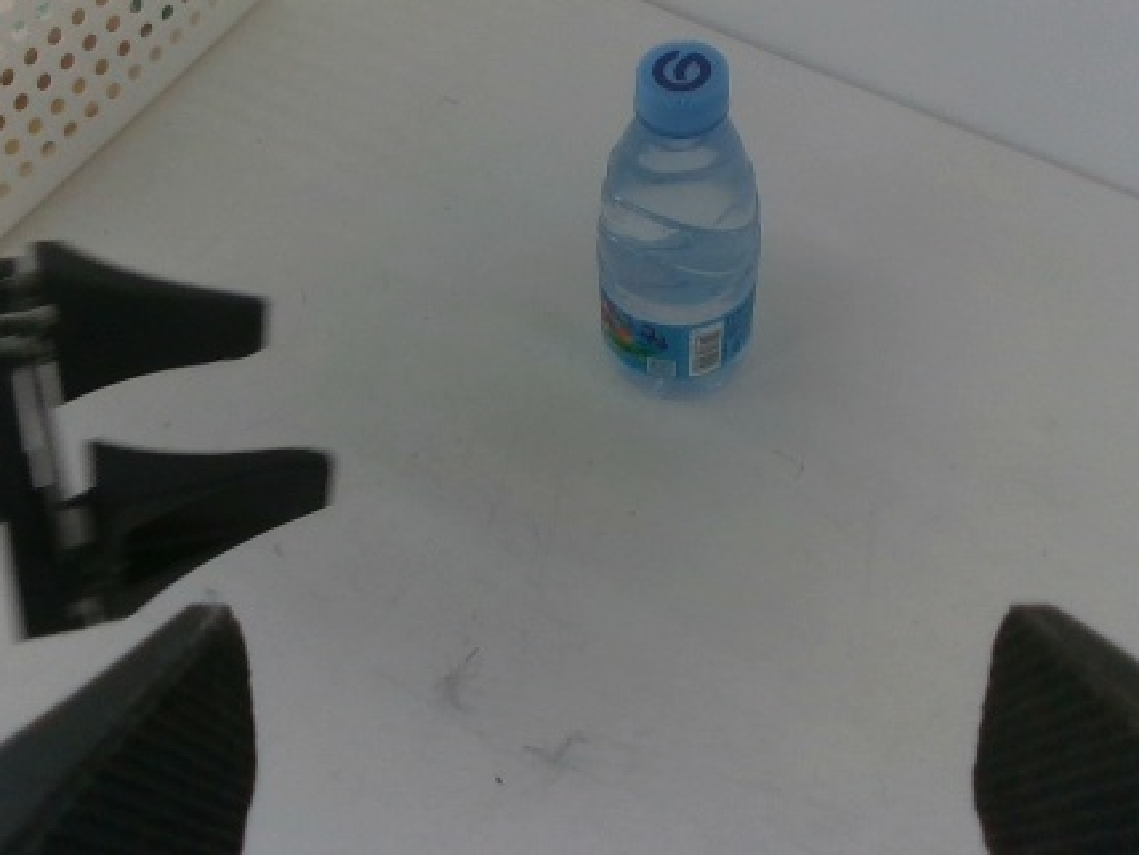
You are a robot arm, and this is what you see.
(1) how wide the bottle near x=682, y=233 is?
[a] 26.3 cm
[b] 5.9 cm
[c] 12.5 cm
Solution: [b]
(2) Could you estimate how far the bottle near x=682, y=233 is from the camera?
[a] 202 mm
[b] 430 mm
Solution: [b]
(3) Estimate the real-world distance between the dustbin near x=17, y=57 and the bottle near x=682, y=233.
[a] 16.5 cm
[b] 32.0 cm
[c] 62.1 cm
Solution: [b]
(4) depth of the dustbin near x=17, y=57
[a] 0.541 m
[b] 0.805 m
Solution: [a]
